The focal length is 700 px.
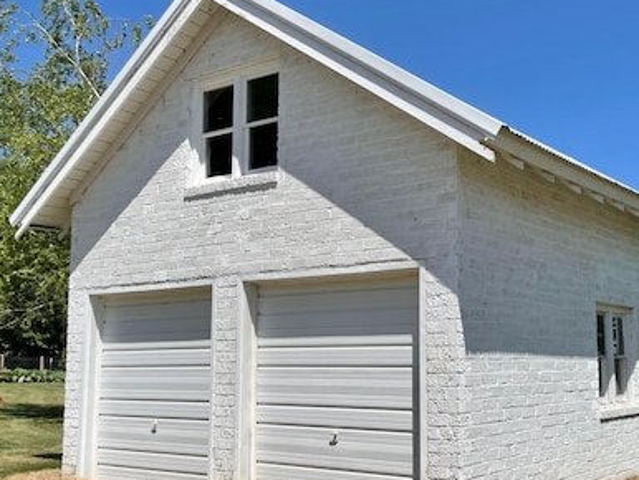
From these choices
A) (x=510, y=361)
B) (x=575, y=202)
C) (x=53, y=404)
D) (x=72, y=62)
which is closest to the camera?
(x=510, y=361)

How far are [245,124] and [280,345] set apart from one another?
9.58 ft

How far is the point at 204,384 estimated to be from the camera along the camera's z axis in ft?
30.7

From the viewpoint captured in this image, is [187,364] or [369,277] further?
[187,364]

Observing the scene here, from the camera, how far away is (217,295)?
899cm

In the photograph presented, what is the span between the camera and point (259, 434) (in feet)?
28.4

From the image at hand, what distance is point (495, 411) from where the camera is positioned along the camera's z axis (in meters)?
7.25

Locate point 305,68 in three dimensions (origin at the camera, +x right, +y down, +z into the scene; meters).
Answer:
(-0.16, -2.06, 8.73)

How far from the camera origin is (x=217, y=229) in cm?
920

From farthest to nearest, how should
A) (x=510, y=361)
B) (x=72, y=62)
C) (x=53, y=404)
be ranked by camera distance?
(x=53, y=404) → (x=72, y=62) → (x=510, y=361)

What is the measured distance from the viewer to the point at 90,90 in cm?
2055

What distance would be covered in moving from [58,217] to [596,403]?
8687 mm

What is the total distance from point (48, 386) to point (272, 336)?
3397 cm

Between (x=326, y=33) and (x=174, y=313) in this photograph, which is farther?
(x=174, y=313)

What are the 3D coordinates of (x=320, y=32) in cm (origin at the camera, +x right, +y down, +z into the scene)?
(2, -230, 804)

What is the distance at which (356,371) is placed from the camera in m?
7.90

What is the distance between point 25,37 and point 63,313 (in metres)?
8.51

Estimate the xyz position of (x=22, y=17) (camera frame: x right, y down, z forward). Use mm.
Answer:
(-8771, -6557, 22178)

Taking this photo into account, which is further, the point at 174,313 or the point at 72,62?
the point at 72,62

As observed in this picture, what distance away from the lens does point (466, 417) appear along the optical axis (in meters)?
6.81

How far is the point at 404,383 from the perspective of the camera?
749 cm

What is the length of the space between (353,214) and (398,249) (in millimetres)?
742

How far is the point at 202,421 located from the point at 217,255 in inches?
86.9
